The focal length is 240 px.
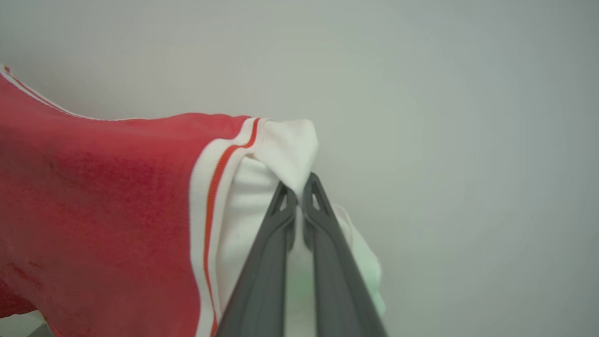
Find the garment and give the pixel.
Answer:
(98,197)

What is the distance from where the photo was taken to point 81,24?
0.215 metres

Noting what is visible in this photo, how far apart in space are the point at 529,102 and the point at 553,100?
0.019 m

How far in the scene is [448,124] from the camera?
0.677ft

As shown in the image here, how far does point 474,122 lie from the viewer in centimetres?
20.3

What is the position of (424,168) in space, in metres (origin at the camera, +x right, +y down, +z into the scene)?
(0.114, 0.000, 0.217)

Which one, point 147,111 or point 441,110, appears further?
point 147,111

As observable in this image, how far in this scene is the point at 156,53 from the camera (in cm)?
21.8

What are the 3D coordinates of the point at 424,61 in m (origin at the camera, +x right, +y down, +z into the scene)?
(0.106, -0.091, 0.199)

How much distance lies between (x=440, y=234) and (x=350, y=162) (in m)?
0.111

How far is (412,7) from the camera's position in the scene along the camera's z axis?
189 millimetres

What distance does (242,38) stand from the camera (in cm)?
20.9

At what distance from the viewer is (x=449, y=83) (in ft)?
0.656

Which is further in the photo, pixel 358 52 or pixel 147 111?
pixel 147 111

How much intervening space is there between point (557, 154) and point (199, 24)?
33.7cm

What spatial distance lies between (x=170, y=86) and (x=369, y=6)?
193 mm

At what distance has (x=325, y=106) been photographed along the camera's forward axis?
21.9 cm
